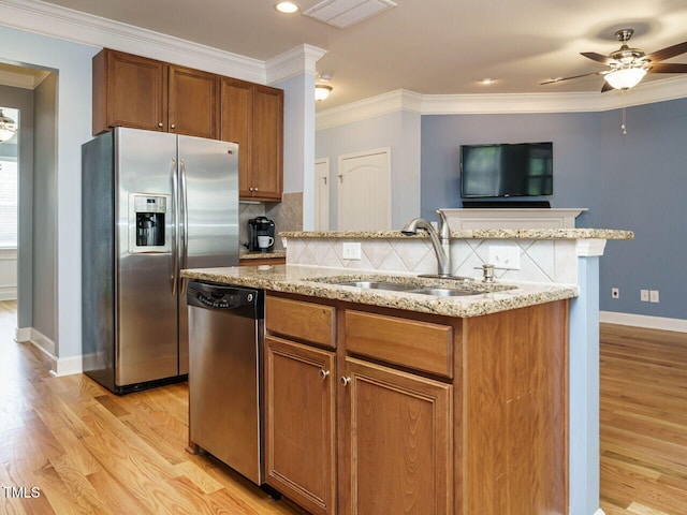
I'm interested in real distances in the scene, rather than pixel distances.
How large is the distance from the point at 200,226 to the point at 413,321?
2547mm

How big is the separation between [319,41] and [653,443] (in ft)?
12.0

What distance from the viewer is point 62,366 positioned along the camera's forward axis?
3.64 meters

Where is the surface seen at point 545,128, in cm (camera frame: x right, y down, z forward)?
(239, -153, 589)

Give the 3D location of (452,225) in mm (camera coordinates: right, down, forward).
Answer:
(1316, -382, 6031)

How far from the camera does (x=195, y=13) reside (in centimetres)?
360

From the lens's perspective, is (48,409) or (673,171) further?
(673,171)

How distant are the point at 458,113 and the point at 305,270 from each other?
4.34 meters

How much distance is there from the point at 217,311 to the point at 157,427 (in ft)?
3.39

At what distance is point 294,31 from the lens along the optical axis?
13.0 ft

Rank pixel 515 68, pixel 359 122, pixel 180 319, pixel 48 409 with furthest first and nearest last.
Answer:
pixel 359 122
pixel 515 68
pixel 180 319
pixel 48 409

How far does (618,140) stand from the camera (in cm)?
561

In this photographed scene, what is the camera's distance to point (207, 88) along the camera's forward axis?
404 centimetres

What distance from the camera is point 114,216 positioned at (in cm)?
325

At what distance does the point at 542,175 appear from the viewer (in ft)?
18.9

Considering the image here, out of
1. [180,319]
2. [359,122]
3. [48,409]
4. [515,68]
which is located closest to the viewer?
[48,409]

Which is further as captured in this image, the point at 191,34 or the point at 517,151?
the point at 517,151

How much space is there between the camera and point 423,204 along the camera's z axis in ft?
19.8

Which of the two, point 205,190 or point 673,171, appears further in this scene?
point 673,171

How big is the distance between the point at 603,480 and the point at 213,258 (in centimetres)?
272

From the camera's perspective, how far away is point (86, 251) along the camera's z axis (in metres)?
3.63

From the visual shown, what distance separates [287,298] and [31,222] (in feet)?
13.1

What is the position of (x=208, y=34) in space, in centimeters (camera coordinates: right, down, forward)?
(-108, -178, 399)
